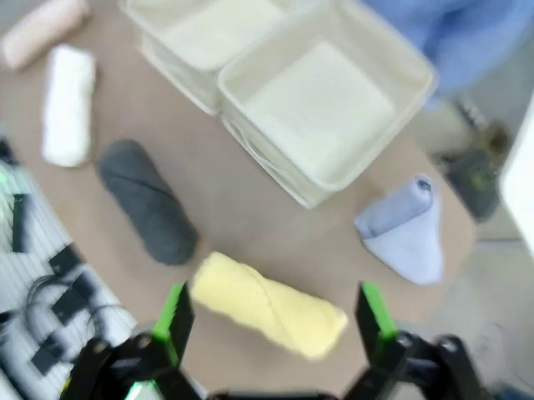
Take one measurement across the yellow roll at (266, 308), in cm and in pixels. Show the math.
Real size ≈ 7.8 cm
Edge pixels: (256, 330), (279, 282)
Size in the image = √((279 − 256)² + (330 − 282)²) = 53 px
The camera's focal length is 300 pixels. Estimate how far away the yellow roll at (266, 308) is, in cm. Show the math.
Depth = focal length × real size ÷ size in the image = 300 × 7.8 ÷ 53 = 44.2 cm
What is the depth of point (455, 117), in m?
1.614
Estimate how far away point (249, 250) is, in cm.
48.5
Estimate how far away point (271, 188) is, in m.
0.499
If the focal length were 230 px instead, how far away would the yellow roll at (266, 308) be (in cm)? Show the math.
Depth = focal length × real size ÷ size in the image = 230 × 7.8 ÷ 53 = 33.8 cm
